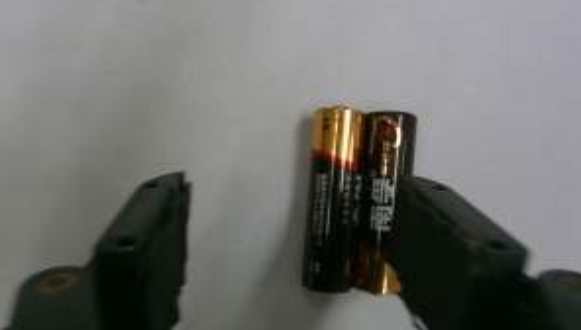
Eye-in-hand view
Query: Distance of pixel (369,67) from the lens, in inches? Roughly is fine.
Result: 5 in.
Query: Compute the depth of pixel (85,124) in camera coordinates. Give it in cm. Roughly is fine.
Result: About 12 cm.
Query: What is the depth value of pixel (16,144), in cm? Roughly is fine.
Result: 12 cm, roughly.
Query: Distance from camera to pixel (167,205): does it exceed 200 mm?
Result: no
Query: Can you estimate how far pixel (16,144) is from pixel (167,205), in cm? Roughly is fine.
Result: They're about 6 cm apart.
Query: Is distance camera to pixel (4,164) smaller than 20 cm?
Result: yes
